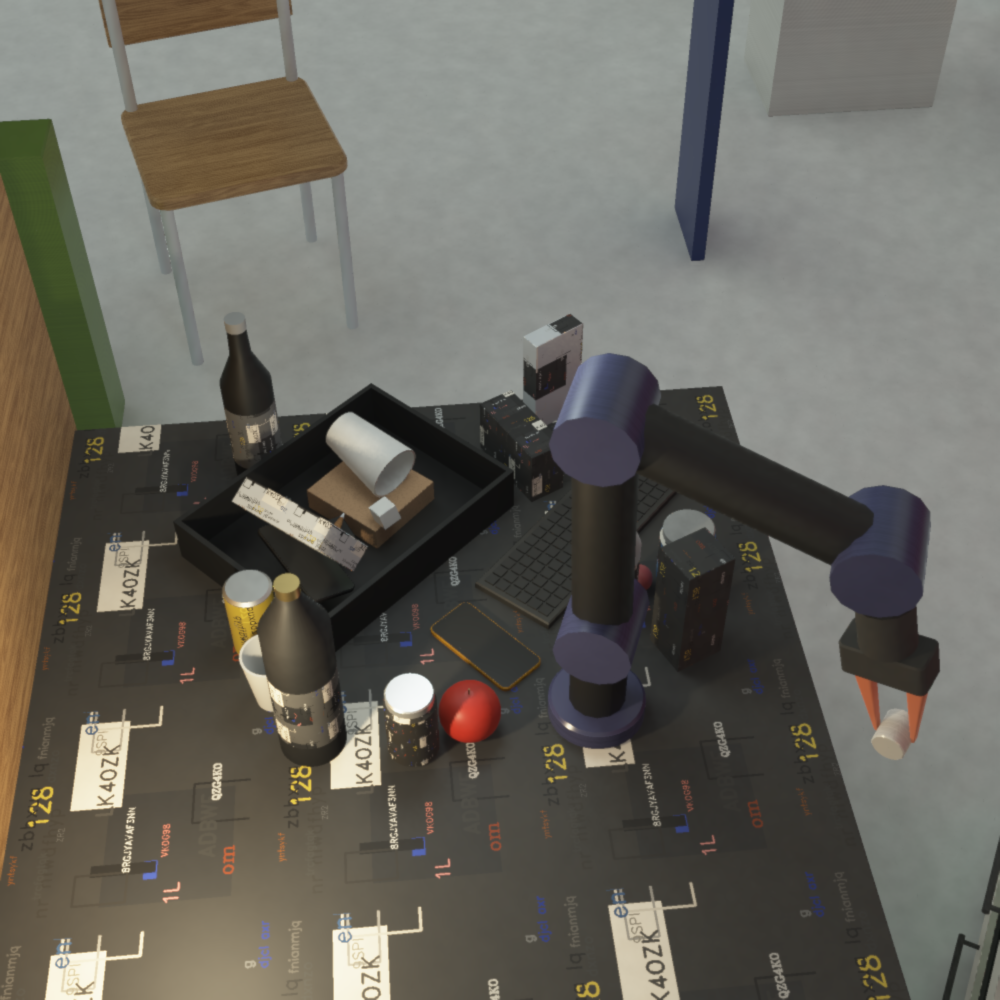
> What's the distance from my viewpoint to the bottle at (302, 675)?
about 1.7 m
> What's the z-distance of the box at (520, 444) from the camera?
about 2.1 m
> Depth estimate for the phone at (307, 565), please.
about 2.0 m
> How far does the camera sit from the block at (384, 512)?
about 2.1 m
